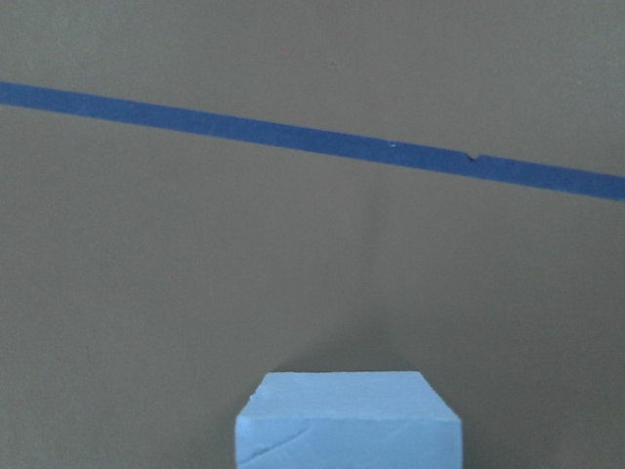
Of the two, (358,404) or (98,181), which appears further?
(98,181)

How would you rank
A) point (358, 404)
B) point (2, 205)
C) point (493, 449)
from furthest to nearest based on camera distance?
1. point (2, 205)
2. point (493, 449)
3. point (358, 404)

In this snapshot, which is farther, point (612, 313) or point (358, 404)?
point (612, 313)

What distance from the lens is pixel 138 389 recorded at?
0.604 feet

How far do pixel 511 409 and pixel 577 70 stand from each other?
139 mm

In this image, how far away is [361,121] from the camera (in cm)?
18.9

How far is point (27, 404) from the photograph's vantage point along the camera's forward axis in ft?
0.61

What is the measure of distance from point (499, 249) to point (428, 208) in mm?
32

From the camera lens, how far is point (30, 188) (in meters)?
0.19

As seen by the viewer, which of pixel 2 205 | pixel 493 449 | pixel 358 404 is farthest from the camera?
pixel 2 205

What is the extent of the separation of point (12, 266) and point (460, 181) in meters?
0.19

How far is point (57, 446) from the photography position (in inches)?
7.25

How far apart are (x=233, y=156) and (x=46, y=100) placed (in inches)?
3.44

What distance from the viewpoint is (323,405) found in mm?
132

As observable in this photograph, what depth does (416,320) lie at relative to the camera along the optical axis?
0.18 metres

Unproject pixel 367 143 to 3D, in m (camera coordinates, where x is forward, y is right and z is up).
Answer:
(0.188, 0.023, 0.039)

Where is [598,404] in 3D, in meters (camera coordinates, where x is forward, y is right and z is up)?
(0.172, 0.109, -0.064)

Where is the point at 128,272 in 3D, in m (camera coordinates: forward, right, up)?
(0.189, -0.077, -0.015)

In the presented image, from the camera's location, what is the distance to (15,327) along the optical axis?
7.45 inches

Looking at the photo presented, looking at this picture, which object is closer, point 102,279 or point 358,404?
point 358,404

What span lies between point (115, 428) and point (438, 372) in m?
0.13

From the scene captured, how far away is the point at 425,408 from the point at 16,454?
0.554 feet

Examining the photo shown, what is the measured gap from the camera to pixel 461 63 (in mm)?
189
